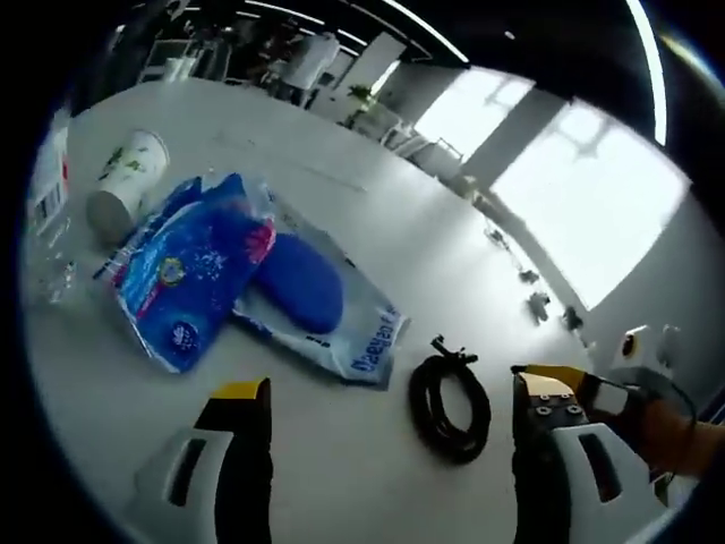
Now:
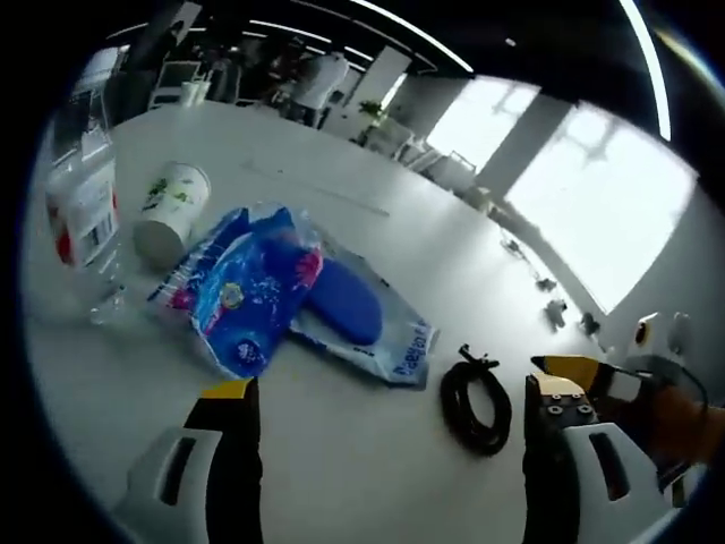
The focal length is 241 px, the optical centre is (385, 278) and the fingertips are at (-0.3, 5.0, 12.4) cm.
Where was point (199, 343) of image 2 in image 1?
[129, 324]
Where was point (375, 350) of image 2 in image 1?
[331, 340]
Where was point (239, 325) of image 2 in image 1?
[177, 306]
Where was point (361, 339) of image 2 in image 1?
[317, 326]
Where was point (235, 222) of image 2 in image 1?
[186, 192]
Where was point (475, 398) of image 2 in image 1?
[449, 397]
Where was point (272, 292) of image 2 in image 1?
[215, 269]
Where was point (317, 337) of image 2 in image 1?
[264, 322]
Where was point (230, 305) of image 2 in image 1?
[168, 282]
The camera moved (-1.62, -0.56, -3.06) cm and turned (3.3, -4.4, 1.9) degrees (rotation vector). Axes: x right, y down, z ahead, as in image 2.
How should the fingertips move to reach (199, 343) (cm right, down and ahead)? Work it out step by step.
Same point in image 1: (129, 324)
Lens distortion: too large to triangulate
Depth by eye ≈ 12.8 cm
Right of the camera ≈ -13.1 cm
Down from the camera ≈ 4.5 cm
From the fingertips = (right, down, depth) - fingertips = (-13.1, 4.5, 12.8) - (-0.3, 5.0, 12.4) = (-12.8, -0.5, 0.4) cm
Between the fingers? no
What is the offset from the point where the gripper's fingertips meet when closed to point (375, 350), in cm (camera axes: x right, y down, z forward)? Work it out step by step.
Same point in image 1: (331, 340)
Lens distortion: too large to triangulate
Depth by eye ≈ 20.4 cm
Right of the camera ≈ -0.9 cm
Down from the camera ≈ 6.3 cm
From the fingertips = (right, down, depth) - fingertips = (-0.9, 6.3, 20.4) - (-0.3, 5.0, 12.4) = (-0.6, 1.3, 8.0) cm
Between the fingers? no
